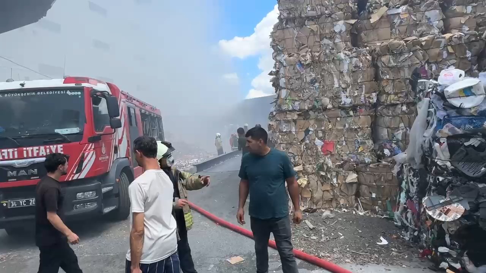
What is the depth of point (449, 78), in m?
3.94
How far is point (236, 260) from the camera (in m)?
4.10
